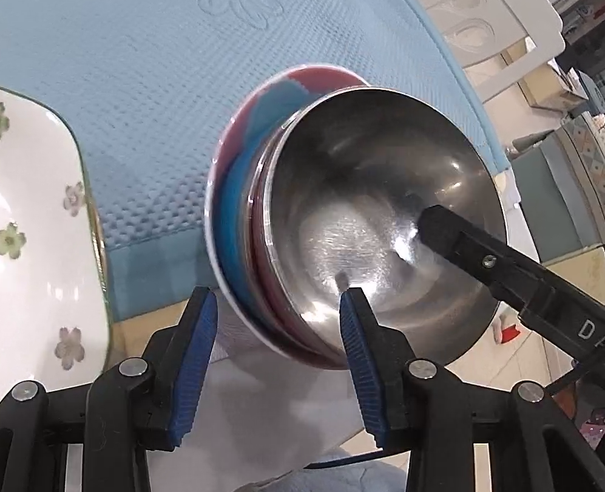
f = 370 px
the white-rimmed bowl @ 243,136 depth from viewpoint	148mm
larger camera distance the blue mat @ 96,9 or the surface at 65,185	the blue mat @ 96,9
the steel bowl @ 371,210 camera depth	159mm
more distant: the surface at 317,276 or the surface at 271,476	the surface at 271,476
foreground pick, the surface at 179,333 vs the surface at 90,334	the surface at 179,333
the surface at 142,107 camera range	201mm
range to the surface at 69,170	131mm
